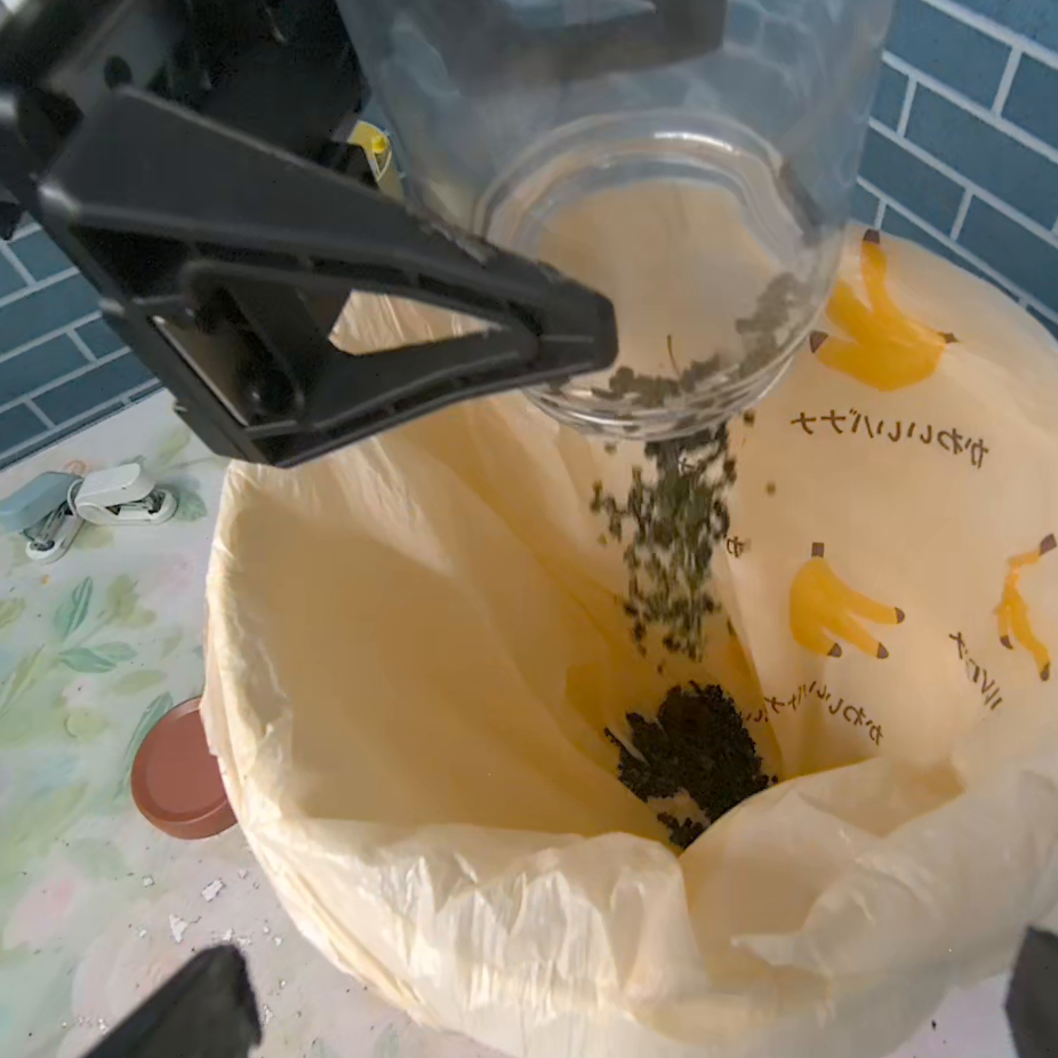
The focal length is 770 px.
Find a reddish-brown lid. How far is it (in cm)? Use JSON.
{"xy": [179, 795], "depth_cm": 47.7}
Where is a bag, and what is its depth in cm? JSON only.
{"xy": [950, 662], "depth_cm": 33.3}
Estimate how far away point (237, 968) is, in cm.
9.4
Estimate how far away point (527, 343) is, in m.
0.123
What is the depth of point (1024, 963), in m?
0.089
